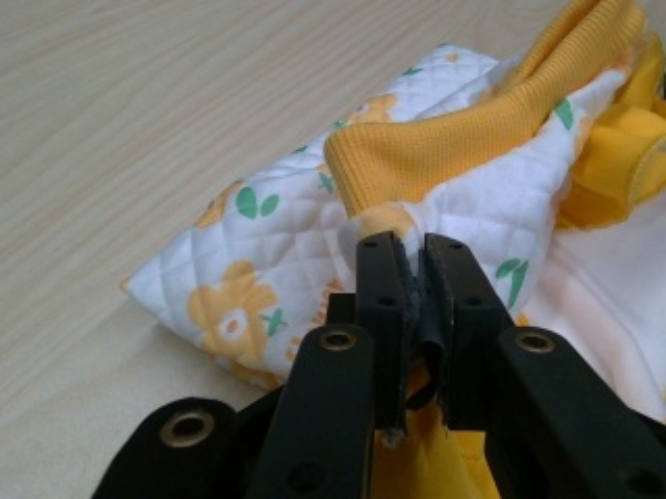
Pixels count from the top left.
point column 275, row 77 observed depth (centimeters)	24.7
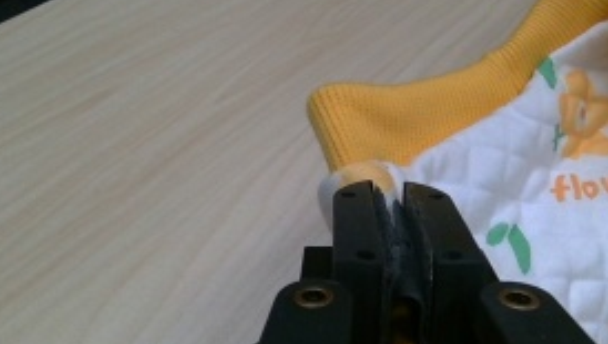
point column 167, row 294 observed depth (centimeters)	22.1
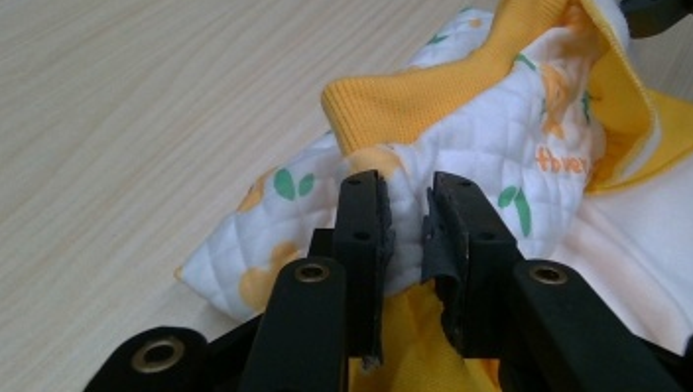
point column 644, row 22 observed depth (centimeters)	14.1
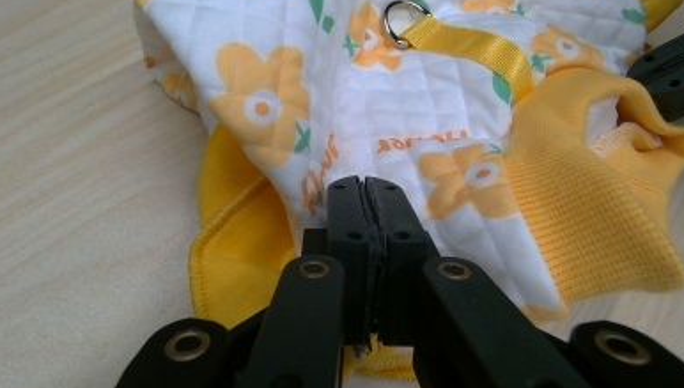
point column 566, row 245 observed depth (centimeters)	9.2
